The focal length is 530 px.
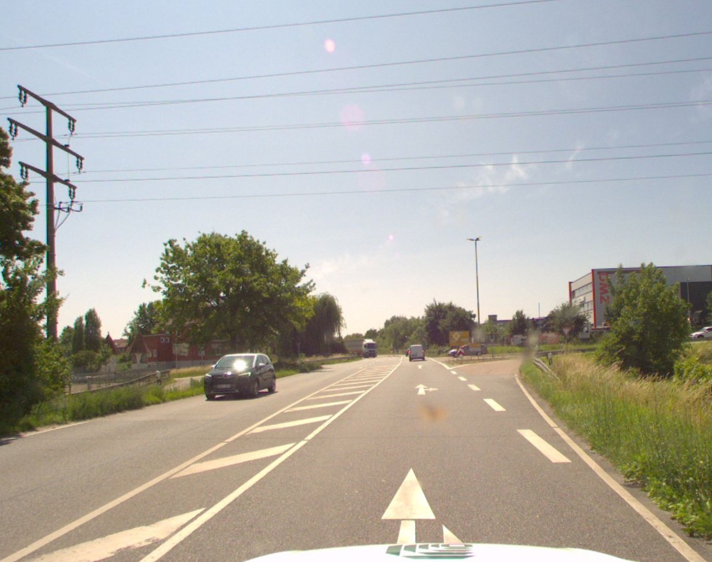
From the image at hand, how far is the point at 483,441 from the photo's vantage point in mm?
8149

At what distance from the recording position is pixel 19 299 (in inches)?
606

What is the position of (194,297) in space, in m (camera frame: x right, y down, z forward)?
(-12.89, 1.55, 46.06)

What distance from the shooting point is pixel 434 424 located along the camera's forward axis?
1024 centimetres

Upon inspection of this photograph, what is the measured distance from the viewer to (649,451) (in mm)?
4895

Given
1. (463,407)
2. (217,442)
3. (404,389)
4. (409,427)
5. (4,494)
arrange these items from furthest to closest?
(404,389) > (463,407) > (409,427) > (217,442) > (4,494)

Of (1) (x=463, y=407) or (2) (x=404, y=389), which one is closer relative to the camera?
(1) (x=463, y=407)

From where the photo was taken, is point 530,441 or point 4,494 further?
point 530,441

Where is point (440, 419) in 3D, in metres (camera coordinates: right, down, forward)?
(1.82, 2.87, 10.74)

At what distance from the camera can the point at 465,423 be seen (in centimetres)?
1020

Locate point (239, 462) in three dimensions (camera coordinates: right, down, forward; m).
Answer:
(-1.57, 2.50, 7.43)

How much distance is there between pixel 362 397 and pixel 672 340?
120 feet

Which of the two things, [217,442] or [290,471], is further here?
[217,442]

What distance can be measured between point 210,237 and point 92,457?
40.3 m

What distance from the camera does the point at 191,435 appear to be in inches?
393

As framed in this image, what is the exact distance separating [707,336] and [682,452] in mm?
53917

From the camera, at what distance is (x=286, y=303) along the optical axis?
47.4m

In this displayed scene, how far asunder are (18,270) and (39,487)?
34.2 ft

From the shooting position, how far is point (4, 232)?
1325 centimetres

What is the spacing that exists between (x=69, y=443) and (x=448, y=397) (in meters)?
9.55

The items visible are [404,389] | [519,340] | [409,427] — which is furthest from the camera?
[519,340]

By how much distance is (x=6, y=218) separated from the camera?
12871 millimetres

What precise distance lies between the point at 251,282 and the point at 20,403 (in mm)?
28622
